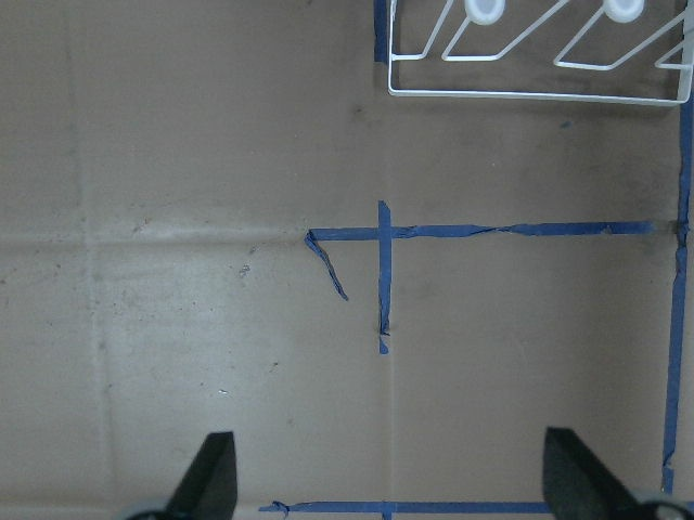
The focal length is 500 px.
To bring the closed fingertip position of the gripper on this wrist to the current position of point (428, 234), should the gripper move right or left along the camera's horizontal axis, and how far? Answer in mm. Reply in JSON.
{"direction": "right", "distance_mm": 52}

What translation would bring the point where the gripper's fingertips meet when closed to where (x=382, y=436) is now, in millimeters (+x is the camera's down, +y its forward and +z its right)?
(95, 275, 15)

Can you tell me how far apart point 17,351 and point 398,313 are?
33.5 cm

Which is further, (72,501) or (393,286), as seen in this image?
(72,501)

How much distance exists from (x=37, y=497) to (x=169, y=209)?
0.295 meters

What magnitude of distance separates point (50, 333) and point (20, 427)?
0.094 m

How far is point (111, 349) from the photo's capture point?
435mm

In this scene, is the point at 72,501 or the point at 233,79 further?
the point at 72,501

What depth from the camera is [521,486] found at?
43.6 cm

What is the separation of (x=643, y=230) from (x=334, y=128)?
0.264m

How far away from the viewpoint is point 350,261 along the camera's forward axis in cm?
41.8

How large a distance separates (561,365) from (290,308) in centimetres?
23.3

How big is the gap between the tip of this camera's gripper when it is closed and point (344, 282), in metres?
0.264

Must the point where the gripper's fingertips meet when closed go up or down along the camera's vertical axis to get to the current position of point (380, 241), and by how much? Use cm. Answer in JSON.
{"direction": "up", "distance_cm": 7.3}

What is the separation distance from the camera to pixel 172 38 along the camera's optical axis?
15.87 inches

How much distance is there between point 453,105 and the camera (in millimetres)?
401

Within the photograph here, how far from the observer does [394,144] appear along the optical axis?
0.406 metres

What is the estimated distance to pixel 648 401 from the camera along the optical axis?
423mm

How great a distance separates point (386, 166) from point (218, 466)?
0.314 meters

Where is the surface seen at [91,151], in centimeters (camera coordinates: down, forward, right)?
(-8.8, 41.6, -21.7)

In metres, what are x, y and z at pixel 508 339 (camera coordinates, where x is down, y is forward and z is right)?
(0.069, 0.421, 0.130)

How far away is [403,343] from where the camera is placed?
0.425 m

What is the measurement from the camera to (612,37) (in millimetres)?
389

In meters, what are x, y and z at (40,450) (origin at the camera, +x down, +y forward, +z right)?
(0.174, 0.448, -0.281)
